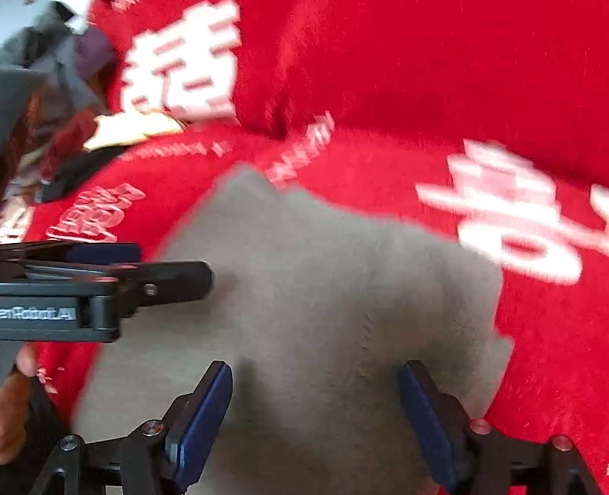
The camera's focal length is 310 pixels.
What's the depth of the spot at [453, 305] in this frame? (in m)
0.136
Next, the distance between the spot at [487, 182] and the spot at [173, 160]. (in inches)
18.2
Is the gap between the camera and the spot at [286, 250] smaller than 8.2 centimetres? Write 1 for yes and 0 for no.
0
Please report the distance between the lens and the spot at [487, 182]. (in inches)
11.5
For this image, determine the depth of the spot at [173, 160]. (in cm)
47.2
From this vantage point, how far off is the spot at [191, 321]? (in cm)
15.5
